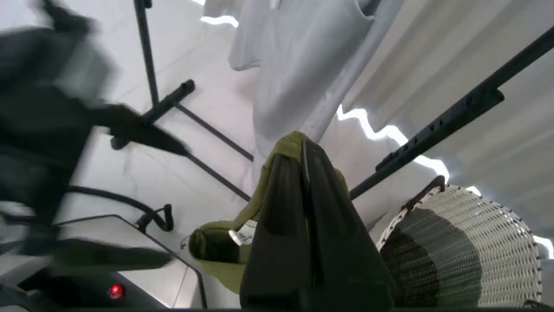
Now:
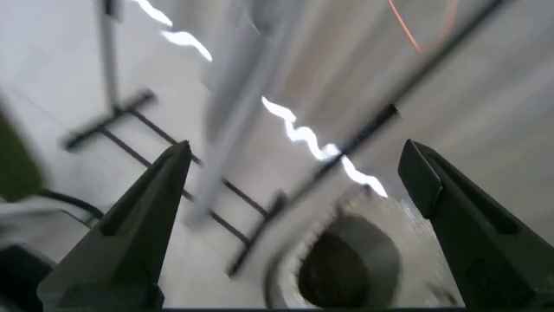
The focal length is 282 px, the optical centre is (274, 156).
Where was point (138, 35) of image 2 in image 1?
[175, 22]
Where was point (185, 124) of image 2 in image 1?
[229, 114]
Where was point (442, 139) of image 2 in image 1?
[530, 119]
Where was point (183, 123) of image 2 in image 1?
[227, 113]
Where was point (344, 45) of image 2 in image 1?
[406, 13]
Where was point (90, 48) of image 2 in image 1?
[131, 42]
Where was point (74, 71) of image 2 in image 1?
[117, 67]
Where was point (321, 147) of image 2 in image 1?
[375, 132]
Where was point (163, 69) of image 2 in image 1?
[203, 57]
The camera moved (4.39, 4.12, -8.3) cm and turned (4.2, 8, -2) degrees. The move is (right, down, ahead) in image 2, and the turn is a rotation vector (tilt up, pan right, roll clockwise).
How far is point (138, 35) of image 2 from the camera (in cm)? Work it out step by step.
Same point in image 1: (175, 22)
Lens distortion: small
Corrected for the turn = (175, 22) rotated by (-4.2, -8, 2) degrees = (137, 35)
Disparity in x = 137 - 138 = -1 px, too small to triangulate
Estimated depth ~ 135.8 cm
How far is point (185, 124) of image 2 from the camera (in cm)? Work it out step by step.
Same point in image 1: (229, 114)
Lens distortion: small
Corrected for the turn = (229, 114) rotated by (-4.2, -8, 2) degrees = (189, 132)
Disparity in y = 132 - 124 = 8 px, too small to triangulate
Estimated depth ~ 121.0 cm
